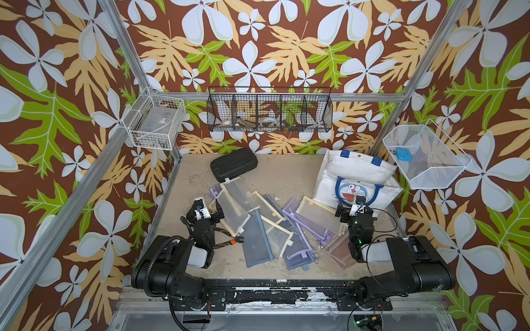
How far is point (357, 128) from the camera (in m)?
1.129
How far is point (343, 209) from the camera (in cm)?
83.7
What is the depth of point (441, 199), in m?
0.766
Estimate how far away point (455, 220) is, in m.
0.710
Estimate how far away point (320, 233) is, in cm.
91.0
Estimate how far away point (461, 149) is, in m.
0.682
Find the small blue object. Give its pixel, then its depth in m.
(403, 154), 0.873 m
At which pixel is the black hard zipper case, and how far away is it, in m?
(244, 161), 1.128 m
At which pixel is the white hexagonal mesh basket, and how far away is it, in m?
(427, 159), 0.835 m
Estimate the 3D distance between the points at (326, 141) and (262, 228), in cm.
65.3
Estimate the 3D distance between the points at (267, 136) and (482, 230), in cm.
93.5
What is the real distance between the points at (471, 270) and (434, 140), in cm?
46.6
